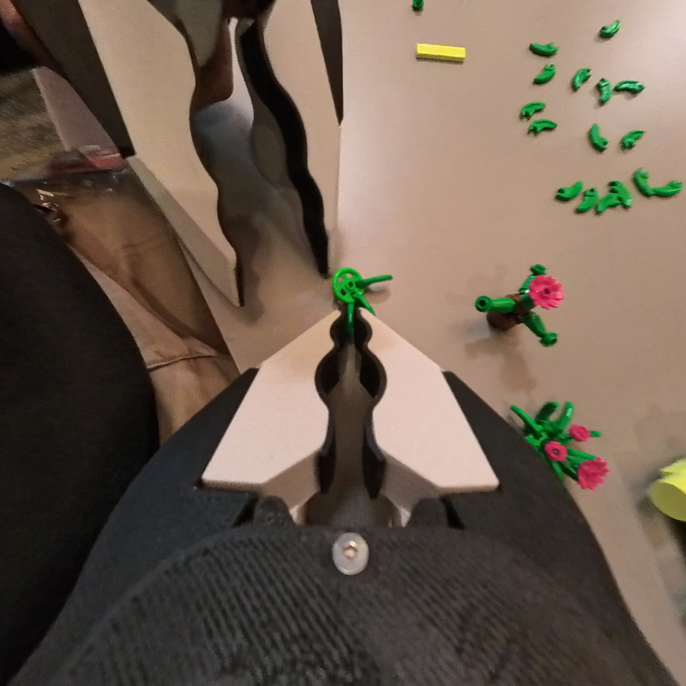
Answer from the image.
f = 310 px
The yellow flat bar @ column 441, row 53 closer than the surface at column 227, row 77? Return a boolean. false
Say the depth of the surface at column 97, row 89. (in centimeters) 8.8
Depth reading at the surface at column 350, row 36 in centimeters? 20.1
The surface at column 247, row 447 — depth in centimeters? 7.2
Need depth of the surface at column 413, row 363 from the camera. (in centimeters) 9.7
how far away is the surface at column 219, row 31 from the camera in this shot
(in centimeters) 12.9
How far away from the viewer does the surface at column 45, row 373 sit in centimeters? 12.5
